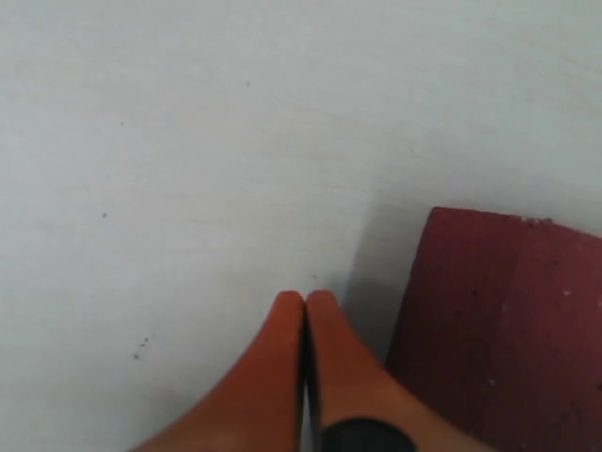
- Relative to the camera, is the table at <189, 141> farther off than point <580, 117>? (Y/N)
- N
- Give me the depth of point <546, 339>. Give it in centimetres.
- Roughly 10.7 cm
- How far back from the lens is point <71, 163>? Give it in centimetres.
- Roughly 13.4 cm
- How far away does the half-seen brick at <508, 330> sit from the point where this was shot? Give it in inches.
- Roughly 4.2 in
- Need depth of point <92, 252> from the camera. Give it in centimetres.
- Roughly 13.6 cm
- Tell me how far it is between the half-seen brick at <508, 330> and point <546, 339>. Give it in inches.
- Roughly 0.4 in
